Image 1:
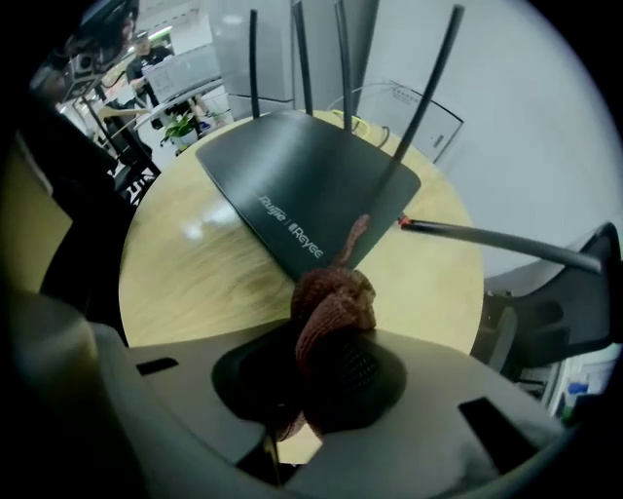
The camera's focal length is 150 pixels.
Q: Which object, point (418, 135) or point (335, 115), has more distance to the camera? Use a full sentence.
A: Between point (418, 135) and point (335, 115), the greater distance from the camera belongs to point (418, 135).
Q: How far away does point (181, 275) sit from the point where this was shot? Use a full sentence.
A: From the look of it, point (181, 275) is 5.8 inches from the camera.
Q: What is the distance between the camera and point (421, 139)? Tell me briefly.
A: The camera is separated from point (421, 139) by 14.9 inches.
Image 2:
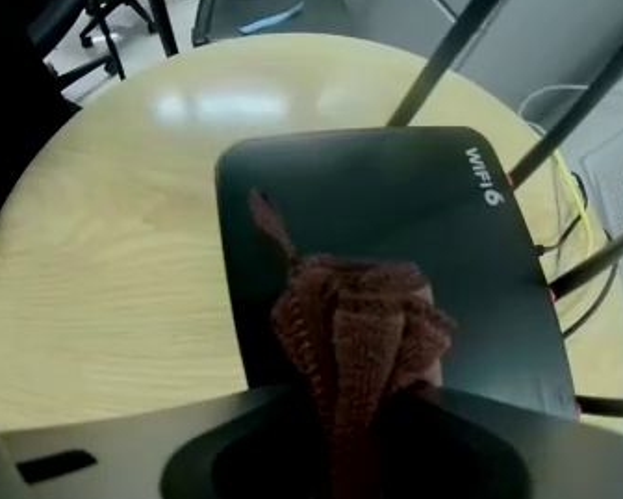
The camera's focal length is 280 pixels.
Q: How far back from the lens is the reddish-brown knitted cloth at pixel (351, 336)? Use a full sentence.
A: The reddish-brown knitted cloth at pixel (351, 336) has a depth from the camera of 3.4 inches.
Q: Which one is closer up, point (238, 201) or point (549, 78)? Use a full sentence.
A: Between point (238, 201) and point (549, 78), the one closer to the camera is point (238, 201).
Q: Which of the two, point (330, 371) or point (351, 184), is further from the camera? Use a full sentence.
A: Seen from the camera, of point (330, 371) and point (351, 184) the further one is point (351, 184).
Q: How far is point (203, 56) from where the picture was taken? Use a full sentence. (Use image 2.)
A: Seen from the camera, point (203, 56) lies at a depth of 8.9 inches.
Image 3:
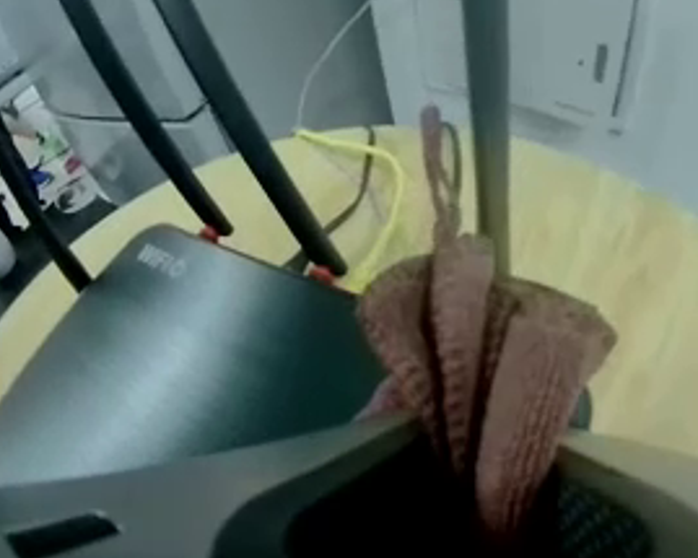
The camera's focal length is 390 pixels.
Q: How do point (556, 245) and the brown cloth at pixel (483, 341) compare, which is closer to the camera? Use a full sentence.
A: Looking at point (556, 245) and the brown cloth at pixel (483, 341), the camera sits closer to the brown cloth at pixel (483, 341).
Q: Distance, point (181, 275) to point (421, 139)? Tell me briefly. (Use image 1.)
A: The Euclidean distance from point (181, 275) to point (421, 139) measures 28.8 inches.
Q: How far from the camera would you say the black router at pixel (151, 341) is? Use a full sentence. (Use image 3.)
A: The z-distance from the camera to the black router at pixel (151, 341) is 7.3 inches.
